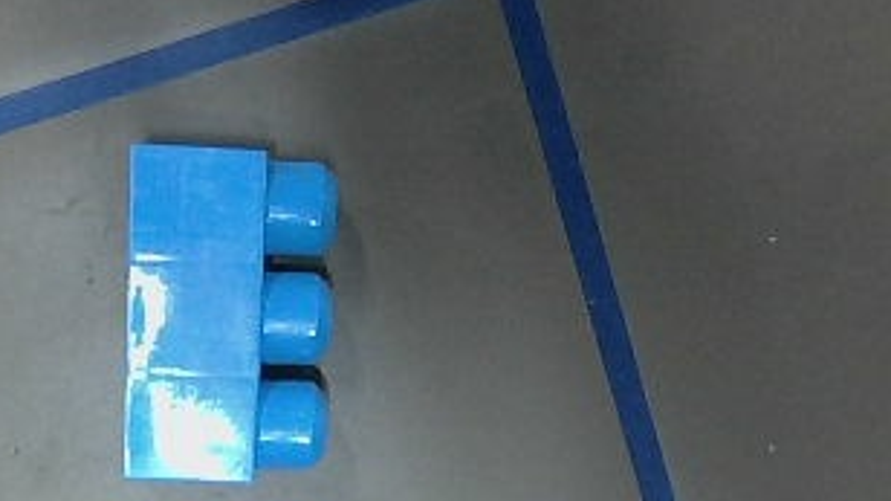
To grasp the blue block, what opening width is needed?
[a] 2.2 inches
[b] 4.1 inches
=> a
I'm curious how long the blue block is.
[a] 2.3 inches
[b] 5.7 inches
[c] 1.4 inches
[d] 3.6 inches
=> d
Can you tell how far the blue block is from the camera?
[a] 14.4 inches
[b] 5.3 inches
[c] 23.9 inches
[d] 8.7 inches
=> a
